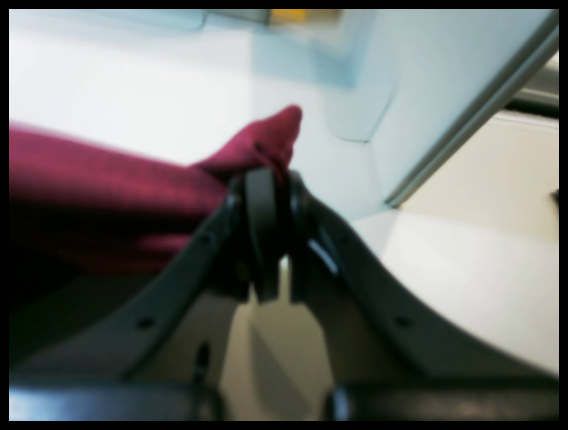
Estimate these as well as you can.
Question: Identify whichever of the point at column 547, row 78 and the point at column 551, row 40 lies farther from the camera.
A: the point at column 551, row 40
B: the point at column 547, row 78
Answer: B: the point at column 547, row 78

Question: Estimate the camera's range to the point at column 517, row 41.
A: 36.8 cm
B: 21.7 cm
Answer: B: 21.7 cm

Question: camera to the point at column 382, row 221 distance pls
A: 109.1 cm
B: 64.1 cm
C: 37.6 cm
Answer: C: 37.6 cm

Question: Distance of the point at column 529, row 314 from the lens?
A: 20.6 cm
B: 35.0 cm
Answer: B: 35.0 cm

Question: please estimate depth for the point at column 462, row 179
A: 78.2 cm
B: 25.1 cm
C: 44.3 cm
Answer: C: 44.3 cm

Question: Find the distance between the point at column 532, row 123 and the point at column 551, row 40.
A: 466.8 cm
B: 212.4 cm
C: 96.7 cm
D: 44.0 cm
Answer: D: 44.0 cm

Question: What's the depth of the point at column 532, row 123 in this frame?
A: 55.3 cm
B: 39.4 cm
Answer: A: 55.3 cm

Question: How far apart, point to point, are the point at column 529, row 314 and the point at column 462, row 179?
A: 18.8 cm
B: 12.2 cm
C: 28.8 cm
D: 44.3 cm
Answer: A: 18.8 cm

